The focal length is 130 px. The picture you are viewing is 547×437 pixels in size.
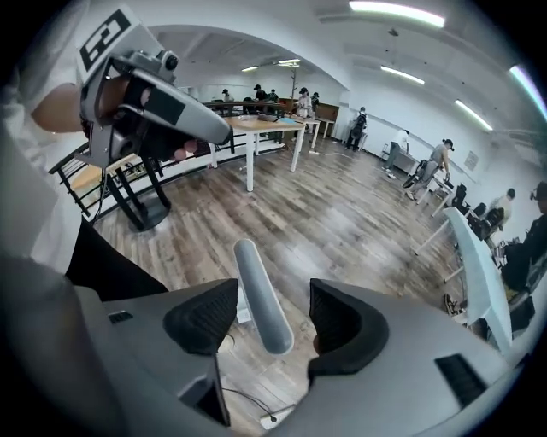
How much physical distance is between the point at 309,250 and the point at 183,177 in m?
2.035

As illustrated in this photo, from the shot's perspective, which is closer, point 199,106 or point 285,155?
point 199,106

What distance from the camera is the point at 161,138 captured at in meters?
0.093

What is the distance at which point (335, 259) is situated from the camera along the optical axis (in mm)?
1030

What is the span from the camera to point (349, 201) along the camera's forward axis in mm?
1662

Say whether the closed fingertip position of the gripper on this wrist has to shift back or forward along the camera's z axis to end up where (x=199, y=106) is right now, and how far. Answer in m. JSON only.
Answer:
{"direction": "back", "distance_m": 0.032}

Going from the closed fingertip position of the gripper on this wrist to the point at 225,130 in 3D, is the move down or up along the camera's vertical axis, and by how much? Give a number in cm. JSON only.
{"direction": "up", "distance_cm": 12.7}

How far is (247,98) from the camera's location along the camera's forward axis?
2906 mm

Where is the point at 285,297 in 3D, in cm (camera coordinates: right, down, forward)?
(9.1, 56.0, 80.4)

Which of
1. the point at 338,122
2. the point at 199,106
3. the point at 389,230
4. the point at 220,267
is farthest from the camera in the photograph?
the point at 338,122

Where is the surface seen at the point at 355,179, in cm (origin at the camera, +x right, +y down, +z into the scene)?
(160.0, -71.3, 218.0)

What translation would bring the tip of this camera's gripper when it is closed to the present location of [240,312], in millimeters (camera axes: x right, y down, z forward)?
(-193, 566, 597)

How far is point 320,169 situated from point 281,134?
4.872 ft

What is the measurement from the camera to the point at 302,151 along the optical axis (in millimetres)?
2894

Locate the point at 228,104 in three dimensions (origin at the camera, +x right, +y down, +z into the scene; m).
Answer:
(-0.685, -1.783, 1.607)

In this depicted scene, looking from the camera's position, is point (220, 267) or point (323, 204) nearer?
point (220, 267)

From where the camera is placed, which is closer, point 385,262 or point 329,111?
point 385,262

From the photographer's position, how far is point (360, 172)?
2.490 m

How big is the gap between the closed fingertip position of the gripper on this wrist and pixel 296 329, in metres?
0.884

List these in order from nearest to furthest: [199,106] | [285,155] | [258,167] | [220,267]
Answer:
[199,106], [220,267], [258,167], [285,155]

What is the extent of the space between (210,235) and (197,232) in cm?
14.7

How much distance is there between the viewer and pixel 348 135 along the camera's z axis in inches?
166.11

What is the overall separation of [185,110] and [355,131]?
5471mm

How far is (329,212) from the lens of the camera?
1.449 metres

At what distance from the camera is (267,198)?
151.5 cm

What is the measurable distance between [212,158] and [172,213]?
1128 mm

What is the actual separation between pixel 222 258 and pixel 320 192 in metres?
1.466
